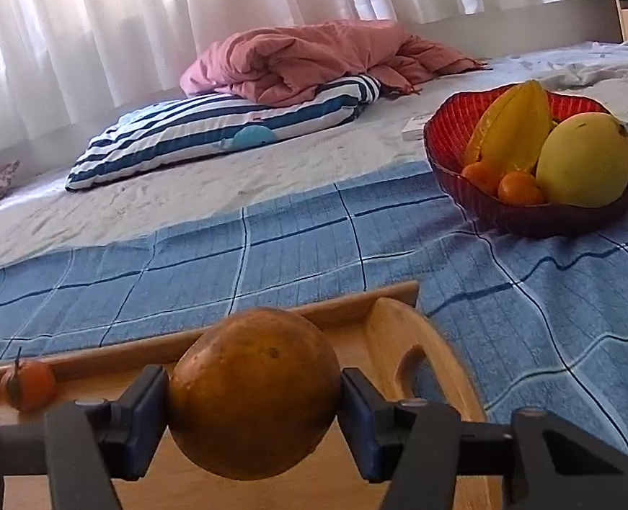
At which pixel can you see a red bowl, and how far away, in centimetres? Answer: column 446, row 147, 50.1 centimetres
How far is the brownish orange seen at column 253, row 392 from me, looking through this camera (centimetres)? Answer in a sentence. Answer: The depth is 11.4 centimetres.
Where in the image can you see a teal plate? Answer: I can't answer that: there isn't a teal plate in the photo.
